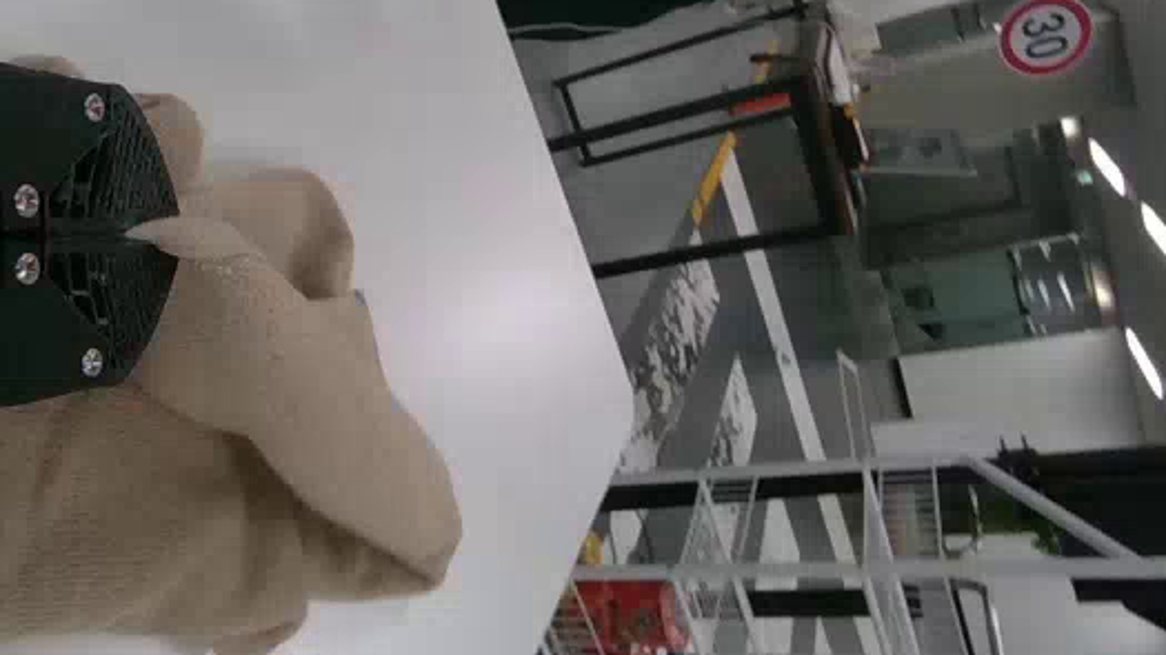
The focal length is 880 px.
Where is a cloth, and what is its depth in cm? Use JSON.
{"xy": [114, 547], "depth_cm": 31.6}
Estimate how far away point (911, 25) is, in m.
7.66
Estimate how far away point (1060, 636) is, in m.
7.30
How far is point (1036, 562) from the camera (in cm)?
107.9
